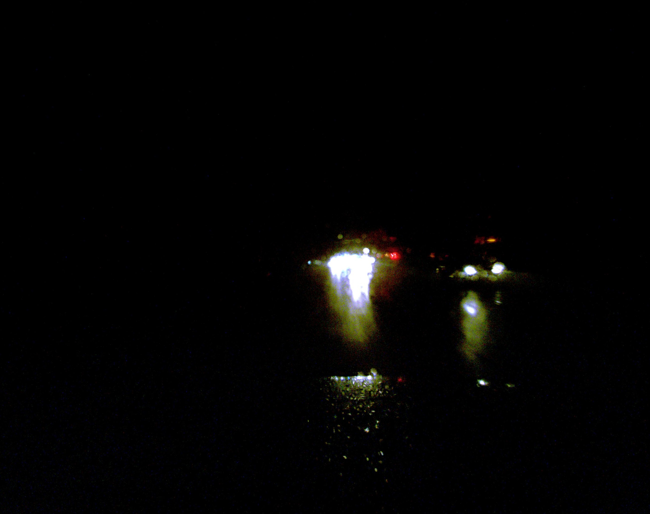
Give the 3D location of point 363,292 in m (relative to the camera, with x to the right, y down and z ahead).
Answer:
(1.74, 1.52, 10.58)

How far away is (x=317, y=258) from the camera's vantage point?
256ft

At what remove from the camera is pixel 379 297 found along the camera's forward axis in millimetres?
9130

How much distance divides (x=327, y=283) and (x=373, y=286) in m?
2.81

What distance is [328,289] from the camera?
11921 millimetres

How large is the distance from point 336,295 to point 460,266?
7629 millimetres

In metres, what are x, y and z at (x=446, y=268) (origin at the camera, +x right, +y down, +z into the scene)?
(6.74, 0.51, 12.77)

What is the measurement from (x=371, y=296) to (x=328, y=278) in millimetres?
9339

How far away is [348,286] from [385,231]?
47.0m

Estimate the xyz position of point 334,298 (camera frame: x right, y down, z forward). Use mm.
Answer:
(339, 1570, 9150)

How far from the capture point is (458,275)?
12.5 meters

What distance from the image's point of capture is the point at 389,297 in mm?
9053

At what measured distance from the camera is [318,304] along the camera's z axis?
333 inches

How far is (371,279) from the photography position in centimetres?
1669

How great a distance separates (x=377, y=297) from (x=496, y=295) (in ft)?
15.1

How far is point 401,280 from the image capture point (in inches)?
603

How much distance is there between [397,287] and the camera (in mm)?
11733
